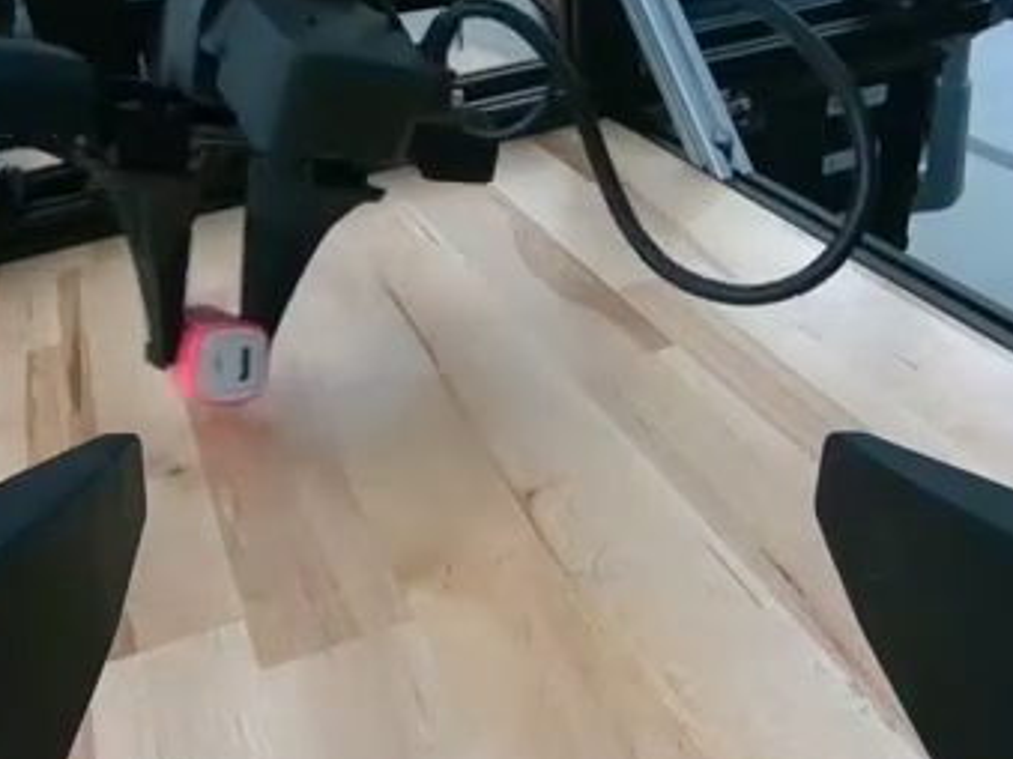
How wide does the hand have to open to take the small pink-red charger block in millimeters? 32 mm, roughly.
